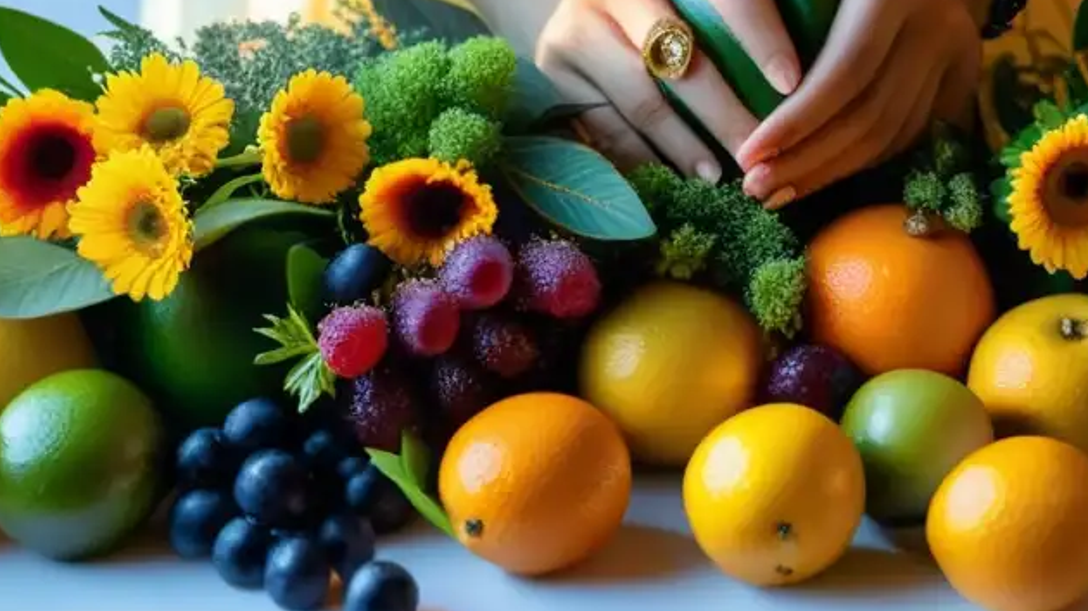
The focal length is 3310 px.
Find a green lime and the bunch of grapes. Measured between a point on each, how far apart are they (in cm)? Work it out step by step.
Green lime: pixel (209, 328), depth ≈ 113.2 cm
Bunch of grapes: pixel (453, 332), depth ≈ 112.2 cm
Gap in the image plane ≈ 8.4 cm
Depth gap = 113.2 - 112.2 = 1.0 cm
Distance = √(gap in the image plane² + depth gap²) = √(8.4² + 1.0²) = 8.5 cm
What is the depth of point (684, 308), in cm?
115.3
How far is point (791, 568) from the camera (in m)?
1.079
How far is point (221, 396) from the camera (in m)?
1.135
